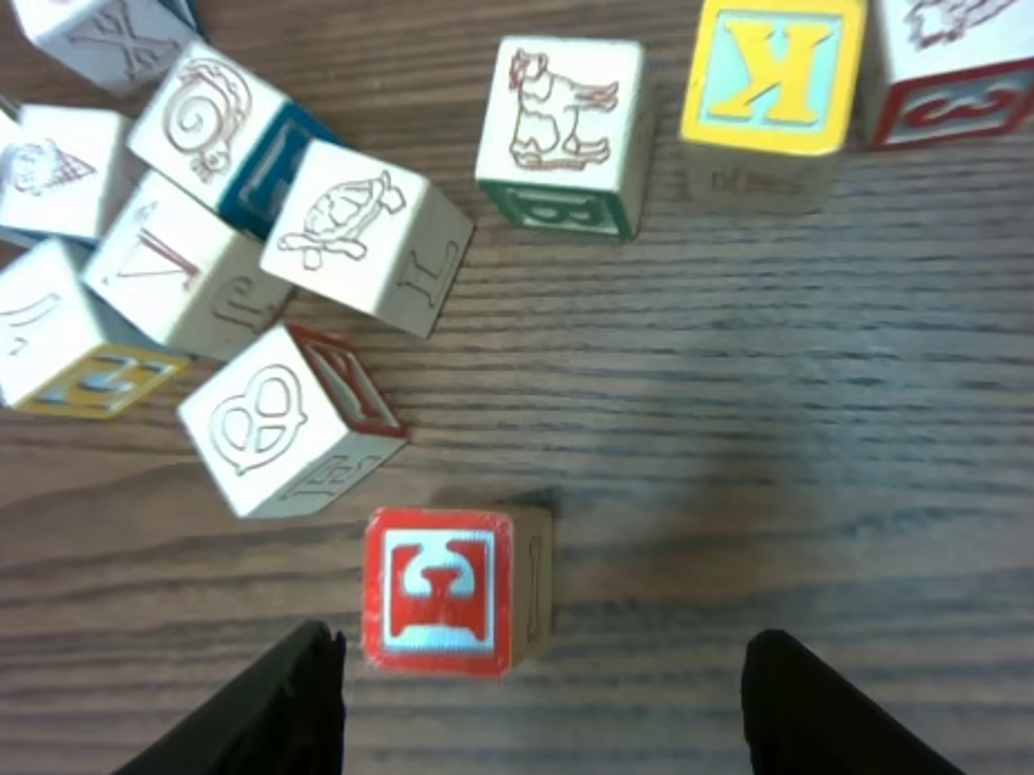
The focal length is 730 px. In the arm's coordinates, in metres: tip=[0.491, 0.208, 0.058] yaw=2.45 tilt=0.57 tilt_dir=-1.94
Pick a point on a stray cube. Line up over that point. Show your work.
Stray cube: pixel (458, 599)
Spot straight below the gripper: (622, 592)
Gap right in the image ~ -0.027 m
Gap up in the image ~ 0.003 m
Image right, in the arm's axes = (cos(yaw), sin(yaw)) = (cos(2.45), sin(2.45)) = (-0.770, 0.638)
Image up, in the arm's axes = (-sin(yaw), cos(yaw)) = (-0.638, -0.770)
Move = gap right * image right + gap up * image up = -0.027 * (-0.770, 0.638) + 0.003 * (-0.638, -0.770) = (0.019, -0.020) m
Goal = tip + move = (0.491, 0.208) + (0.019, -0.020) = (0.510, 0.188) m
Distance to move = sqrt(0.019**2 + (-0.020)**2) = 0.028 m
Lined up before moving (within 0.02 m)? 0.028 >= 0.02, so no
